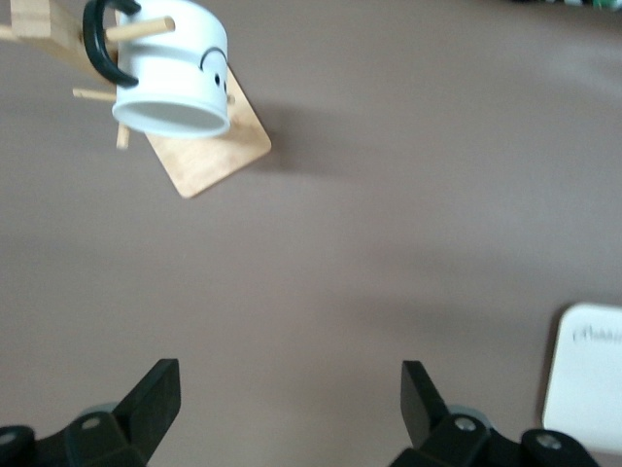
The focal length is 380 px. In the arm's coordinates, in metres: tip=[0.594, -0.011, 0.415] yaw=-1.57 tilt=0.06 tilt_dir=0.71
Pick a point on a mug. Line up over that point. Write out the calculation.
Mug: at (169, 77)
Spot straight below the gripper: (318, 266)
Error right in the image ≈ -0.101 m
Error up in the image ≈ 0.181 m
Image right, in the arm's axes = (cos(yaw), sin(yaw)) = (cos(-1.57), sin(-1.57)) = (0.001, -1.000)
Image up, in the arm's axes = (-sin(yaw), cos(yaw)) = (1.000, 0.001)
Move = error right × image right + error up × image up = -0.101 × (0.001, -1.000) + 0.181 × (1.000, 0.001) = (0.181, 0.101) m
Goal = tip + move = (0.594, -0.011) + (0.181, 0.101) = (0.775, 0.090) m
Distance to move = √(0.181² + 0.101²) = 0.207 m
Lined up to begin with (within 0.02 m)? 0.207 ≥ 0.02, so no
